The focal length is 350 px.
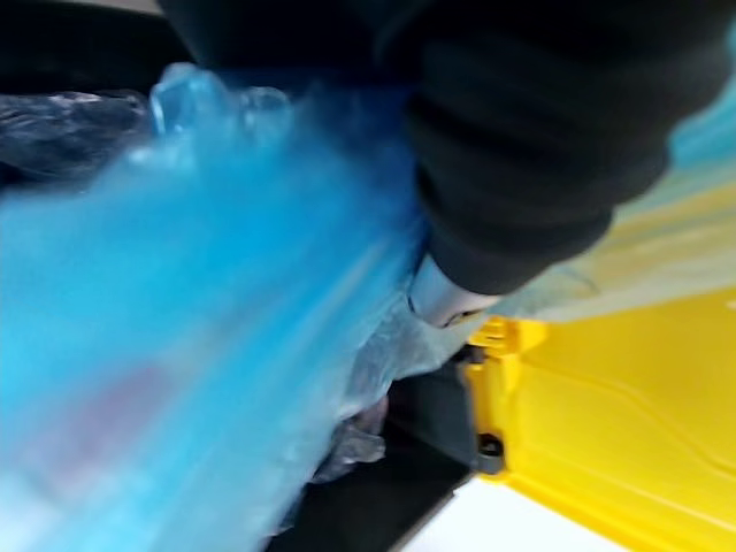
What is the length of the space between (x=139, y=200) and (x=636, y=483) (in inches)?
12.70

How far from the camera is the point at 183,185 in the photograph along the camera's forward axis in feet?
0.268

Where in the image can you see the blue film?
(208, 346)

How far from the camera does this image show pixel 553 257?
0.071 m

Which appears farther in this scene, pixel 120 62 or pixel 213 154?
pixel 120 62

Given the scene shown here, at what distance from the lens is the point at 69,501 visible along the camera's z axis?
0.070 metres

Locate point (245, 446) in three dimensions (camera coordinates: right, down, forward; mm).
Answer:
(-35, 42, 92)

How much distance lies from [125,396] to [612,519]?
12.79 inches

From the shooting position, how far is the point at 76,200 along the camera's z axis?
76mm

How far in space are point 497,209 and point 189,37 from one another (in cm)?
8.0

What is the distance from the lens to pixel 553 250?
69 millimetres

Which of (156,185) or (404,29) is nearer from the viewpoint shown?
(404,29)

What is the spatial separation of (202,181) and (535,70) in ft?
0.239

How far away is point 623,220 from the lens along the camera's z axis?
0.591 ft

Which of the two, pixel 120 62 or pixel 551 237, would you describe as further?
pixel 120 62

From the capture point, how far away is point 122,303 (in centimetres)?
7.8

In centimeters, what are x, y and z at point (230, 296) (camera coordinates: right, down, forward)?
(-3.7, 0.2, 8.6)

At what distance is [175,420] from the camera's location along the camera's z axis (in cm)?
8.1
